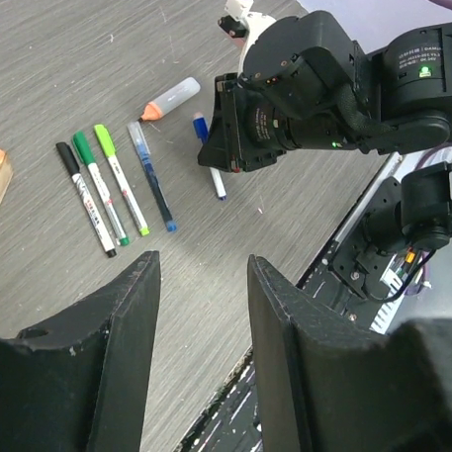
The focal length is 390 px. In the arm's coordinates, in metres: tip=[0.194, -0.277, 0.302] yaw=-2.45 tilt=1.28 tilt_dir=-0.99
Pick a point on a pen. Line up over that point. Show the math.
Pen: at (63, 149)
Going straight down, the gripper lands at: (111, 328)
Offset right in the picture ≈ -0.071 m
Offset up in the picture ≈ 0.187 m
Picture right, in the arm's axes = (cos(yaw), sin(yaw)) = (cos(-2.45), sin(-2.45)) = (-0.770, -0.638)
Picture up, in the arm's axes = (-sin(yaw), cos(yaw)) = (0.638, -0.770)
Move = offset right * picture right + offset up * picture up = -0.071 * (-0.770, -0.638) + 0.187 * (0.638, -0.770) = (0.174, -0.099) m
New position = tip + move = (0.194, -0.277) + (0.174, -0.099) = (0.368, -0.376) m
Length of the move = sqrt(0.174^2 + (-0.099)^2) = 0.200 m
Lined up before moving (within 0.02 m)? 0.200 >= 0.02, so no
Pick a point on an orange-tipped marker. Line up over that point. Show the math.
Orange-tipped marker: at (178, 95)
Going straight down, the gripper lands at: (111, 328)
Offset right in the picture ≈ 0.055 m
Offset up in the picture ≈ 0.289 m
Picture right, in the arm's axes = (cos(yaw), sin(yaw)) = (cos(-2.45), sin(-2.45)) = (-0.770, -0.638)
Picture up, in the arm's axes = (-sin(yaw), cos(yaw)) = (0.638, -0.770)
Move = offset right * picture right + offset up * picture up = 0.055 * (-0.770, -0.638) + 0.289 * (0.638, -0.770) = (0.142, -0.258) m
New position = tip + move = (0.194, -0.277) + (0.142, -0.258) = (0.336, -0.535) m
Length of the move = sqrt(0.142^2 + (-0.258)^2) = 0.294 m
Lined up before moving (within 0.02 m)? 0.294 >= 0.02, so no
